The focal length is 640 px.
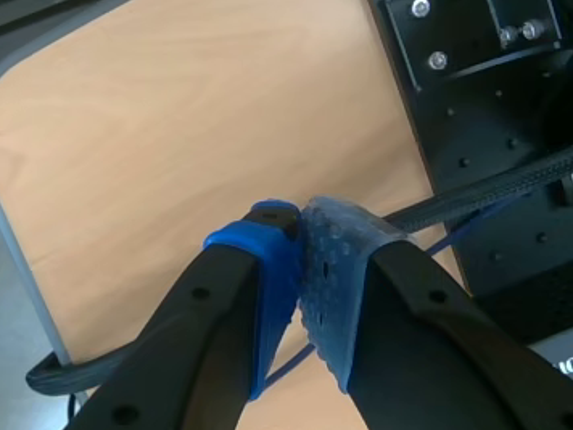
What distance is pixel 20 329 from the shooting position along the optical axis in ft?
3.516

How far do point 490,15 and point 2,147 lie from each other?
0.277m

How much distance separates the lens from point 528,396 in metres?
0.072

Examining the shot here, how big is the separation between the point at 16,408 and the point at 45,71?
931 millimetres

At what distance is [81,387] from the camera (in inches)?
14.06

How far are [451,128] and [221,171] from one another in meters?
0.134

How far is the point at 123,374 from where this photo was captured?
7.5 centimetres

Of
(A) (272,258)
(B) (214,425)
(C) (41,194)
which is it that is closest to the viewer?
(B) (214,425)

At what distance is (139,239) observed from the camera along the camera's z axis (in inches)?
14.22

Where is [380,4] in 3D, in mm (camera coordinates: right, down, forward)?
(51, -115, 348)

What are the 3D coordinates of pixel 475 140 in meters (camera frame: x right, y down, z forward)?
(0.108, -0.043, 0.371)

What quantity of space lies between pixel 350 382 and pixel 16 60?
0.299m

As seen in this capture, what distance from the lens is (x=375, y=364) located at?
0.343 ft

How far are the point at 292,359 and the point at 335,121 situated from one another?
14.3 cm

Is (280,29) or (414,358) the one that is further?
(280,29)

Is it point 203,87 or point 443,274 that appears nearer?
point 443,274

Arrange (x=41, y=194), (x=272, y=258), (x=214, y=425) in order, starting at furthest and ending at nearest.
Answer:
(x=41, y=194) > (x=272, y=258) > (x=214, y=425)

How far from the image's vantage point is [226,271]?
0.100 m

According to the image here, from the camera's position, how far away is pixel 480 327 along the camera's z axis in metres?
0.085

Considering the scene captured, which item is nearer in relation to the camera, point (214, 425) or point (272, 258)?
point (214, 425)

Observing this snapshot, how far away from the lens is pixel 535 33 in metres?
0.313

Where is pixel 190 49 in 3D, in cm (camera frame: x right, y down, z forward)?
(-5.4, -9.2, 34.8)

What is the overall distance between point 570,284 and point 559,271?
19 millimetres
